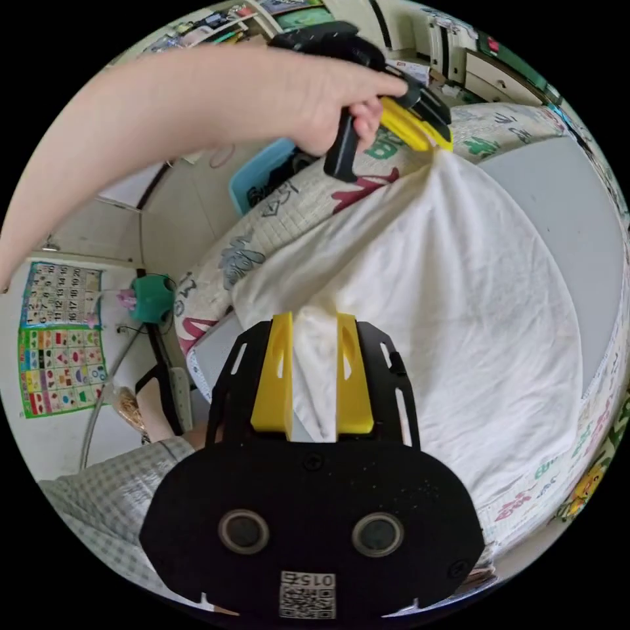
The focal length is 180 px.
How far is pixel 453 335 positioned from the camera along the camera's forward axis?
179 mm

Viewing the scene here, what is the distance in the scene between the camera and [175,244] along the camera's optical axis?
1000 millimetres

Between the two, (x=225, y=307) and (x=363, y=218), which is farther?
(x=225, y=307)

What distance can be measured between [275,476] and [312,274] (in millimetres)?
220

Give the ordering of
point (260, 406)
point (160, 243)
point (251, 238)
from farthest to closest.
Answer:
1. point (160, 243)
2. point (251, 238)
3. point (260, 406)

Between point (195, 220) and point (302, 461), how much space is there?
1345 mm

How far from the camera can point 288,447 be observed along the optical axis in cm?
4.8

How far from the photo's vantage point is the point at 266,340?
9.4 cm

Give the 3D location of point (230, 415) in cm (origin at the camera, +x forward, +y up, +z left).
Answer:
(6.1, -3.6, 3.2)

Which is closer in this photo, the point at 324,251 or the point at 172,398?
the point at 324,251

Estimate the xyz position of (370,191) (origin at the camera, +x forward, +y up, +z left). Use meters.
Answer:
(0.225, 0.187, -0.083)

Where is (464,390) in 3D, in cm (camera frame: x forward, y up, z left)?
(17.5, -8.7, -18.9)

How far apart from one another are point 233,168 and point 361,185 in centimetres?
109.4

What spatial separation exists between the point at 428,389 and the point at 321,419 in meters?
0.148

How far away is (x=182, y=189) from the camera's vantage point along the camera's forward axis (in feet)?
3.283

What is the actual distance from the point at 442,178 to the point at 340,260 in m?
0.213

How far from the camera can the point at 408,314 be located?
0.651 feet

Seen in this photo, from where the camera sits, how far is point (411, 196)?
0.656 feet

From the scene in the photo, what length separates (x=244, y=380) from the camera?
0.244ft

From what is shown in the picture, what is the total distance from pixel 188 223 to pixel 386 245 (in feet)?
4.272

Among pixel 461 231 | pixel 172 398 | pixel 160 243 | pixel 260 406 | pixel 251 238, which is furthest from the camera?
pixel 160 243

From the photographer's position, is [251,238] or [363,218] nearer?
[363,218]

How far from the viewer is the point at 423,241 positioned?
19.7 cm
